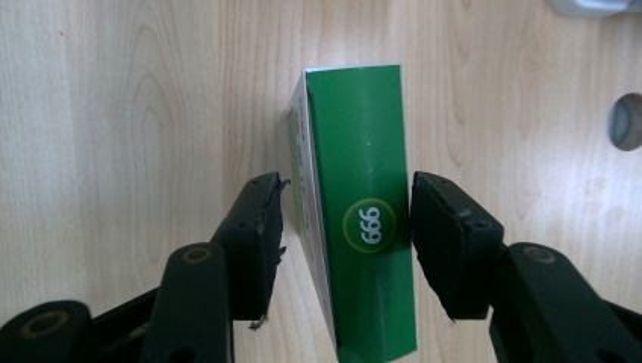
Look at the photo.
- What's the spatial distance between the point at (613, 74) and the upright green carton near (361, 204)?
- 30.4 centimeters
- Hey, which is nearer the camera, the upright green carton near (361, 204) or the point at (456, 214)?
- the point at (456, 214)
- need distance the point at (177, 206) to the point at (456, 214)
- 19.7 centimeters
